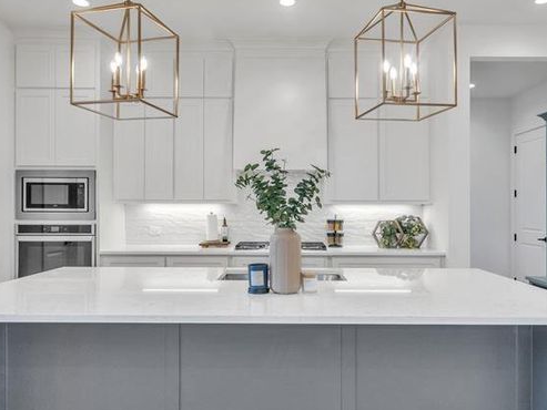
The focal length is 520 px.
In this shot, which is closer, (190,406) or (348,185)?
(190,406)

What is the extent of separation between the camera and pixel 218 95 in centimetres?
489

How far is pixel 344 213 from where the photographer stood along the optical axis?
16.8 ft

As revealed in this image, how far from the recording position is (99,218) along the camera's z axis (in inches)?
187

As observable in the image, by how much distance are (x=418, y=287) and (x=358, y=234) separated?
2.79 metres

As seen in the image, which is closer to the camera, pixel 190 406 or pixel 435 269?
pixel 190 406

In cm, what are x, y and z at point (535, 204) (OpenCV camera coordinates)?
(319, 0, 625)

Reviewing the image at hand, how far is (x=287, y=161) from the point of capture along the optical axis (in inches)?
185

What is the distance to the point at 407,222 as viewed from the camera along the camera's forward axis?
192 inches

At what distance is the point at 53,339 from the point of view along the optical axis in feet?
7.30

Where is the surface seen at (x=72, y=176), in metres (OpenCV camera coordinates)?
(-1.79, -0.25, 4.76)

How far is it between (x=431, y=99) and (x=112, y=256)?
3195mm

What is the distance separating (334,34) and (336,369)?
11.0 feet

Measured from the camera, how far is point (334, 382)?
7.07 ft

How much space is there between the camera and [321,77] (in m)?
4.79

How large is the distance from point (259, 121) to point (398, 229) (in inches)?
64.3

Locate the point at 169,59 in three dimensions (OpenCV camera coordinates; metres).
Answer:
(-0.95, -1.33, 4.93)

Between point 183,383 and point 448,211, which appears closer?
point 183,383

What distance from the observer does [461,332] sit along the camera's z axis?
7.01 feet

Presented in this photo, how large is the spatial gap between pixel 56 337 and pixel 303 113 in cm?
314

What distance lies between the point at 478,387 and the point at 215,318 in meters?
1.18

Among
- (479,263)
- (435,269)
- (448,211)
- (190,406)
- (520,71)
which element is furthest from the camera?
(479,263)

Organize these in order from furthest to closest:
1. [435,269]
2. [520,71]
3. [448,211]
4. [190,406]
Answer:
1. [520,71]
2. [448,211]
3. [435,269]
4. [190,406]
